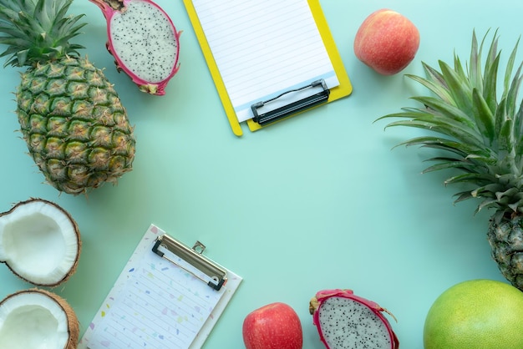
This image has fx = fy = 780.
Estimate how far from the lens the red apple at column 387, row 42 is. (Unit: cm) 92.0
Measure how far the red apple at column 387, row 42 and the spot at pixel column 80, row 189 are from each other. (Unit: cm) 39.4
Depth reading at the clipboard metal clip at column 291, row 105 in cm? 96.8
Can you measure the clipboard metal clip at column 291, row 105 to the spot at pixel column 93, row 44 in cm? 25.4
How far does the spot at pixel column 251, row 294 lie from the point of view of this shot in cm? 96.5
